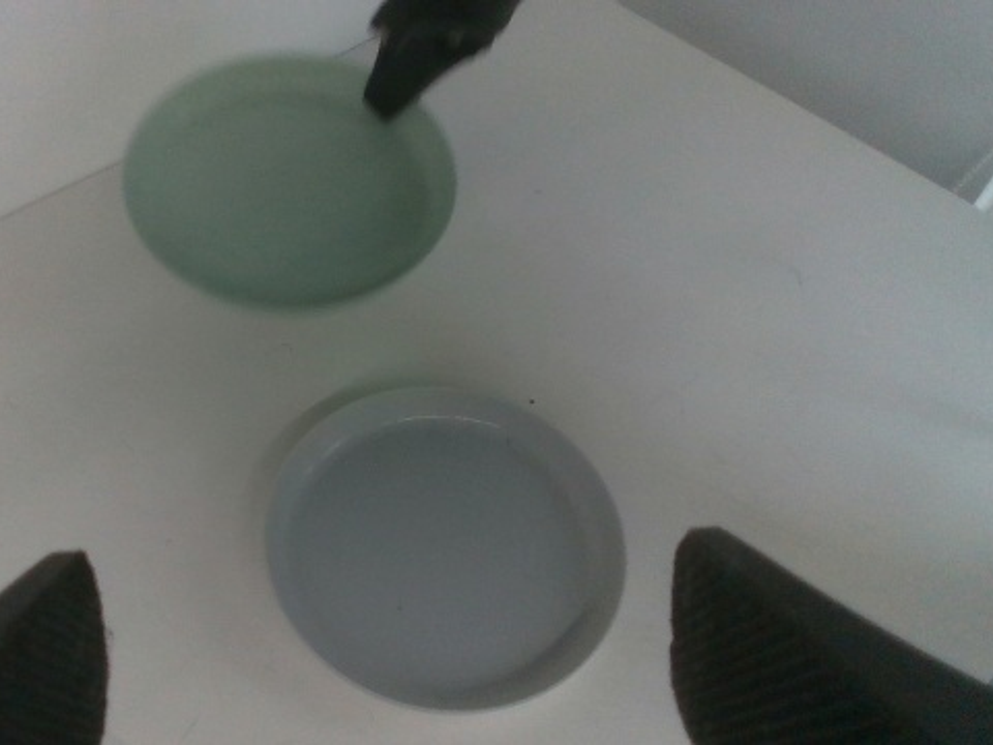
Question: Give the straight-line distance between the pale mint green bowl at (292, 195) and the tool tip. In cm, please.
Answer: My estimate: 44 cm.

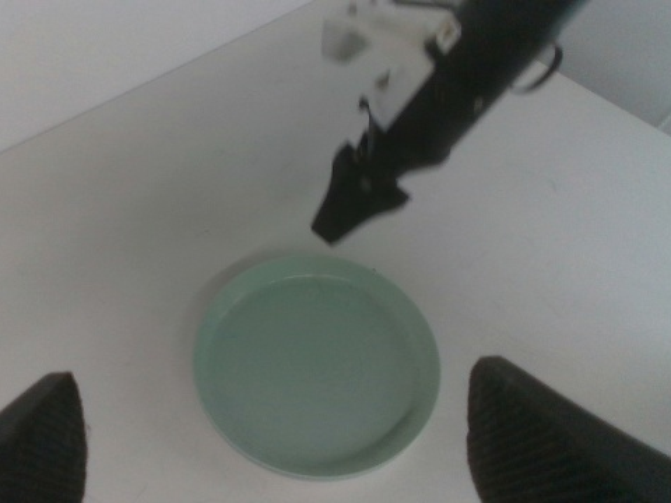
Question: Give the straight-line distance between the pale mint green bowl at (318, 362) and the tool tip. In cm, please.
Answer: My estimate: 41 cm.

